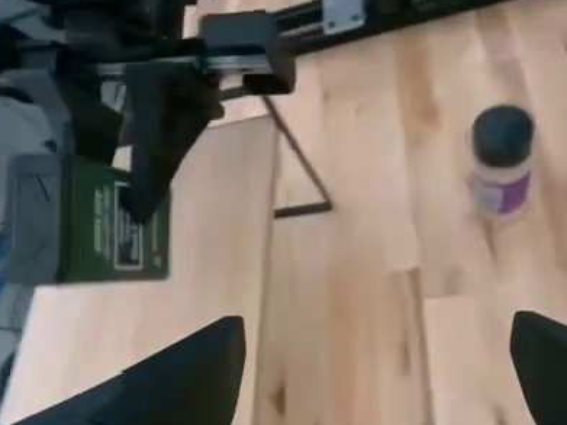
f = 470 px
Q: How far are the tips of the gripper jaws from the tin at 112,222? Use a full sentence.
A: The tin at 112,222 lies roughly 16.7cm from the fingertips.
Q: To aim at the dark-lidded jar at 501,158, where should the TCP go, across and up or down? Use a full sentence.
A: To line the gripper up with the dark-lidded jar at 501,158, it should move 10.9cm right and 0.6cm up.
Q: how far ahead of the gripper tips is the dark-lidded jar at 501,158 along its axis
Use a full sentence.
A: The dark-lidded jar at 501,158 lies ahead of the gripper tips, along the gripper axis, by 25.6cm.
